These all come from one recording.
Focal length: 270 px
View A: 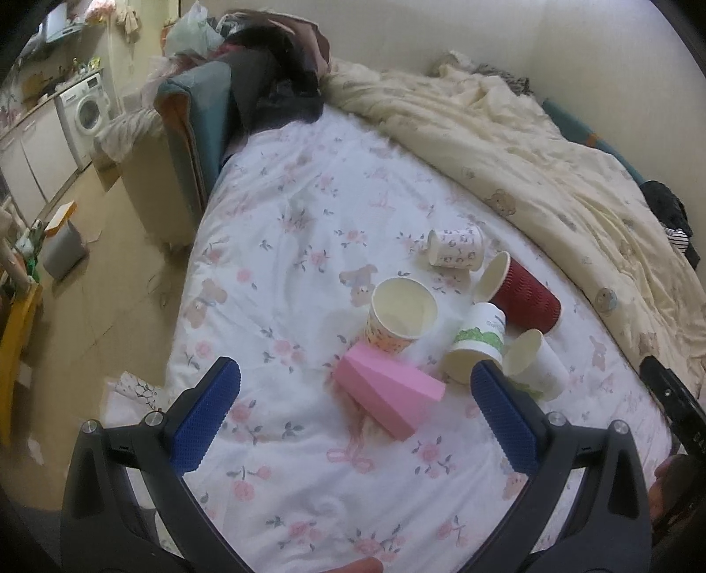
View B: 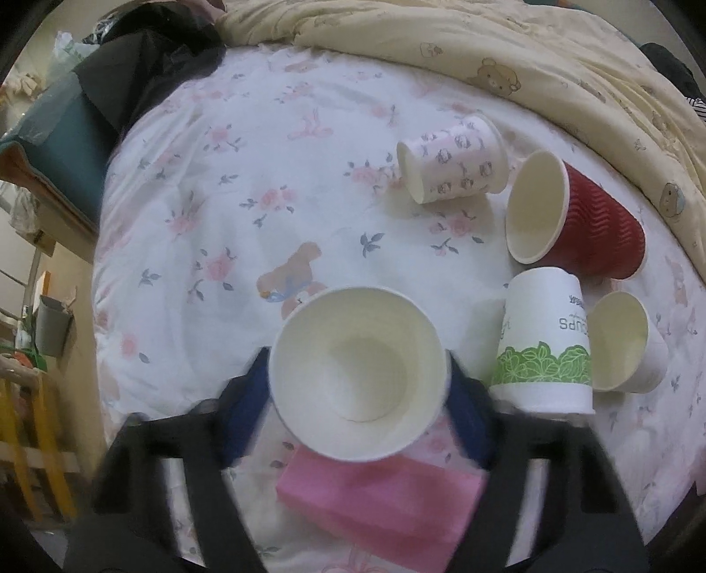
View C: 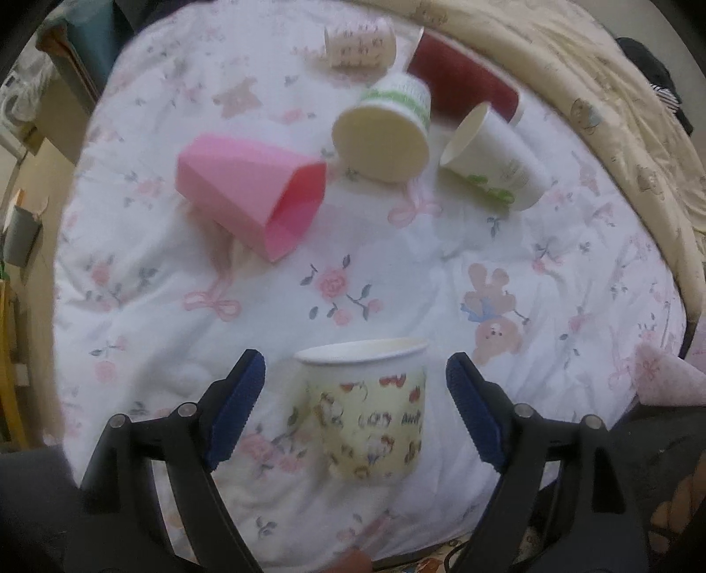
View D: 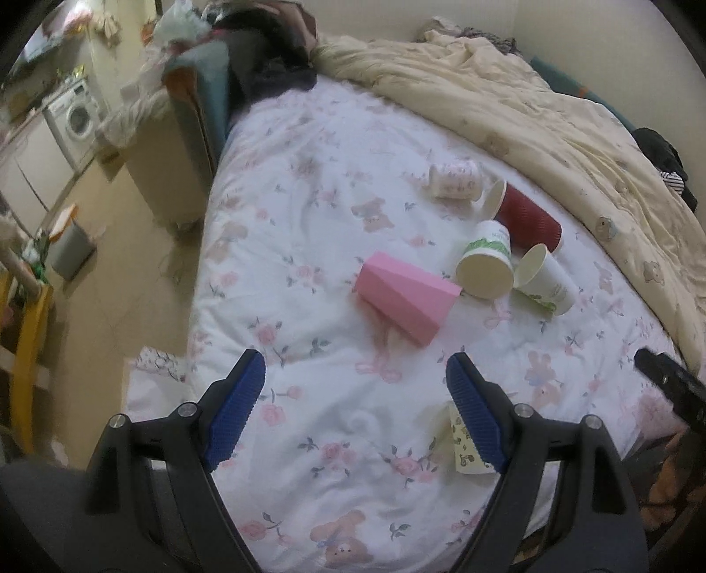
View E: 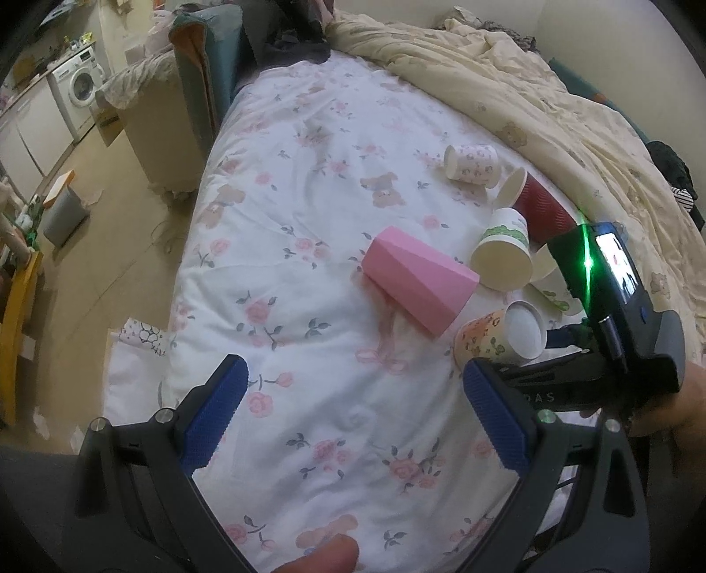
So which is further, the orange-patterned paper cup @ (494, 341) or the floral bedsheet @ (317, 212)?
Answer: The floral bedsheet.
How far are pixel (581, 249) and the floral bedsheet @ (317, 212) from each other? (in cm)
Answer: Approx. 25.2 cm.
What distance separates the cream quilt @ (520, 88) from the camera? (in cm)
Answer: Approx. 54.1 cm.
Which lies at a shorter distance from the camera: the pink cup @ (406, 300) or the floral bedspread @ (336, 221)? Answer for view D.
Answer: The pink cup.
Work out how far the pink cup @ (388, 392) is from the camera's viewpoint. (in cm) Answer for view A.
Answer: Approx. 21.7 cm.
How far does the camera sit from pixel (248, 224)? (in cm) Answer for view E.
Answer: Approx. 25.6 cm.
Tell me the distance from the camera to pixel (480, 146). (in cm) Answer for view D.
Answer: Approx. 48.1 cm.
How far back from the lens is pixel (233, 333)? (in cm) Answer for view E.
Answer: Approx. 20.9 cm.
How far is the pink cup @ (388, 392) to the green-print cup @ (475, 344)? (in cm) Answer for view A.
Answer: Approx. 10.1 cm.
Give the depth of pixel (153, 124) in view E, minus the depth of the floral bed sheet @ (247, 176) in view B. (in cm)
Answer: 25.6 cm.
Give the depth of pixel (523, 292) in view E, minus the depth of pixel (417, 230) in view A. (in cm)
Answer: -14.5 cm.
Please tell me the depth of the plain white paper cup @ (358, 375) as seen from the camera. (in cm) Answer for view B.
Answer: Approx. 11.4 cm.
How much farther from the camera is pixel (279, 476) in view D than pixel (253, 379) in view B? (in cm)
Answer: 8.8 cm.
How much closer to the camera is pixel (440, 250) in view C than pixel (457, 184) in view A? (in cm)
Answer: 33.2 cm.
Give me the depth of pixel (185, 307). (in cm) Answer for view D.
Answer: Approx. 76.3 cm.
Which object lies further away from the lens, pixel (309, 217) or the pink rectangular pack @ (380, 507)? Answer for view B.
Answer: Pixel (309, 217).
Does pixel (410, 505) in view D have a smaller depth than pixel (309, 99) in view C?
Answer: Yep.
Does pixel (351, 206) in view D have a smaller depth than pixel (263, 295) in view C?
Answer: Nope.
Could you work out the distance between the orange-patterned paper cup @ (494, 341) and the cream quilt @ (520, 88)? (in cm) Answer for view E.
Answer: Approx. 81.6 cm.
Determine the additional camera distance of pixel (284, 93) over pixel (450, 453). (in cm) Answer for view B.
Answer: Approx. 14.2 cm.
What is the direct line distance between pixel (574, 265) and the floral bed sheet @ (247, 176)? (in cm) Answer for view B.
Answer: Approx. 27.1 cm.
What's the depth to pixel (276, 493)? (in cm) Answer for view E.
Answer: Approx. 14.8 cm.
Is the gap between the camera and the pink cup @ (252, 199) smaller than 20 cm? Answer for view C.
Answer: Yep.
